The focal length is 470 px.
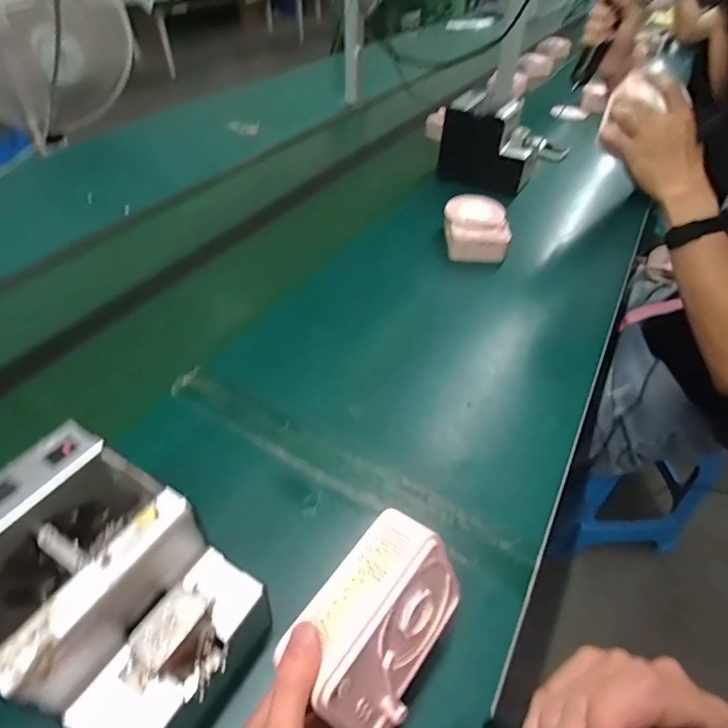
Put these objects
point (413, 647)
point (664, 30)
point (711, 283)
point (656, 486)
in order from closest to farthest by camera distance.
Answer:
point (413, 647) < point (711, 283) < point (656, 486) < point (664, 30)

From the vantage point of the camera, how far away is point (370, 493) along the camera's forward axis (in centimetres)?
47.6

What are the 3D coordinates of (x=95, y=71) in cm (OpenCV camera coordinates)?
(-64.9, -70.7, 112.7)

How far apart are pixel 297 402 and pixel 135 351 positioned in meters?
0.307

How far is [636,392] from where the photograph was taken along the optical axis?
81.7 cm

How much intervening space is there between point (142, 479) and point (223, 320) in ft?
1.997

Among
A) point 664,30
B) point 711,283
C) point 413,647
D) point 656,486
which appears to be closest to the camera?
point 413,647

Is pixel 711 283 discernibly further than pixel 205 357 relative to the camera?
No

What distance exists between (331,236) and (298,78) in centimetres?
73.5

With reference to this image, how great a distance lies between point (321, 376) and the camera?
0.913 m

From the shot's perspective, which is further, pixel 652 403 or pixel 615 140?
pixel 652 403

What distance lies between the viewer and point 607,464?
0.860 metres

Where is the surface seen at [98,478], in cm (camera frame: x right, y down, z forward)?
(-20.0, 8.6, 35.2)

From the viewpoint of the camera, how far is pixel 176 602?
0.305m

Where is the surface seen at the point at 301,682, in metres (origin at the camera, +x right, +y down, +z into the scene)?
(-0.035, 0.177, 0.259)

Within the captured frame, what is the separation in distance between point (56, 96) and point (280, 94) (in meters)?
0.565

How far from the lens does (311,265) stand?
889 millimetres

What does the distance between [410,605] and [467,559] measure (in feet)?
0.454

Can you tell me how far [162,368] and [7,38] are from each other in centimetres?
84.7

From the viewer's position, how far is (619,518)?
1.292 meters

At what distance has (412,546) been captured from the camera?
31.5 cm

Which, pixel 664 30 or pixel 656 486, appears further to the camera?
pixel 664 30

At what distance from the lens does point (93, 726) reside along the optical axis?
0.276 m
